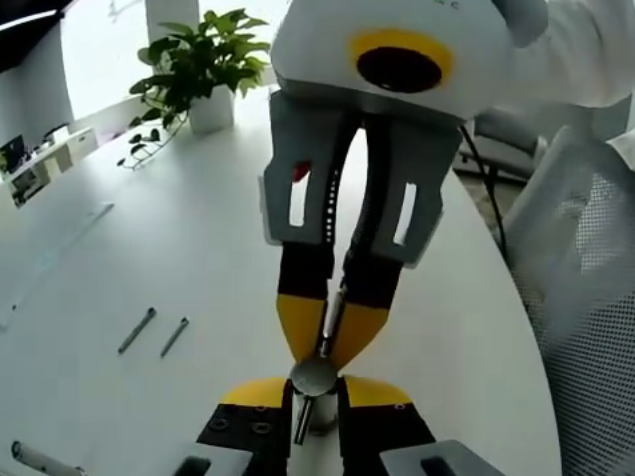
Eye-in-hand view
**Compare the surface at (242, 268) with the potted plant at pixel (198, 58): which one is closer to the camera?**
The surface at (242, 268).

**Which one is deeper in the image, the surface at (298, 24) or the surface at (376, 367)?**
The surface at (376, 367).

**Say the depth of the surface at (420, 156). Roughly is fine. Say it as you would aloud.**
Eleven centimetres.

